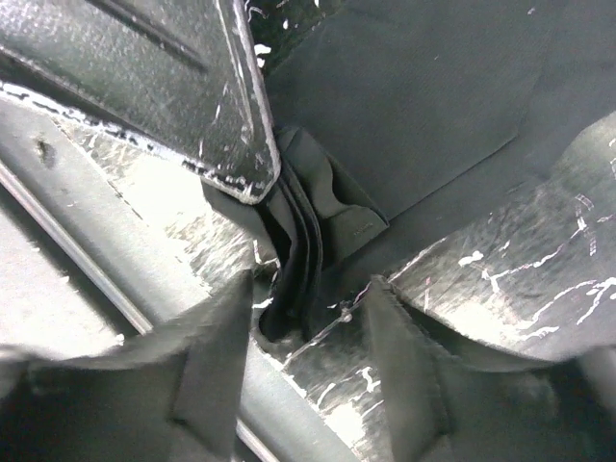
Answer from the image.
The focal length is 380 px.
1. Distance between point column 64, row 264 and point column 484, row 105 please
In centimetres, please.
19 centimetres.
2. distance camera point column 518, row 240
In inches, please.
6 inches.
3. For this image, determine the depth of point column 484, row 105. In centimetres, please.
14 centimetres.
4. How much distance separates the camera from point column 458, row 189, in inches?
6 inches.
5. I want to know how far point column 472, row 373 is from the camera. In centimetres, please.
5 centimetres.
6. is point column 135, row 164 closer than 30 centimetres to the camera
Yes.
